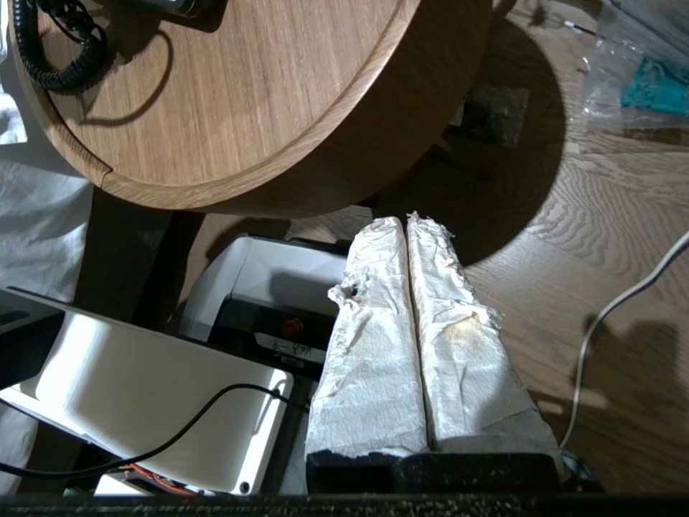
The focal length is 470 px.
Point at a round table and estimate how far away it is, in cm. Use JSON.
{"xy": [247, 107], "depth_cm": 31.6}
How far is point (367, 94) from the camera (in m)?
0.277
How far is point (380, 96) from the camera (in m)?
0.291
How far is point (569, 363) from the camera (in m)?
0.786
